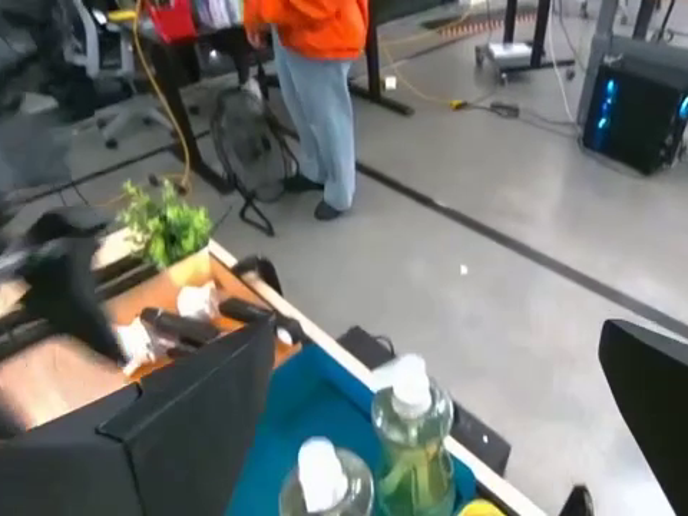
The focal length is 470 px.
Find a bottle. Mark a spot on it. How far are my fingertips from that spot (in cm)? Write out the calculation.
Where the fingertips would meet: pixel (447, 337), depth ≈ 10.9 cm
Bottle: pixel (327, 489), depth ≈ 27.5 cm
Forward = object depth - fingertip depth = 27.5 - 10.9 = 16.6 cm
Right of the fingertips ≈ -5.5 cm
Down from the fingertips ≈ 11.9 cm
Distance = √(forward² + right² + down²) = √(16.6² + (-5.5)² + 11.9²) = 21.2 cm
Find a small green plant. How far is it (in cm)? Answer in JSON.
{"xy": [168, 224], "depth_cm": 66.0}
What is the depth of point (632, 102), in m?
2.451
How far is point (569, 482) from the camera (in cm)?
133.2
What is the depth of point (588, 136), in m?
2.778
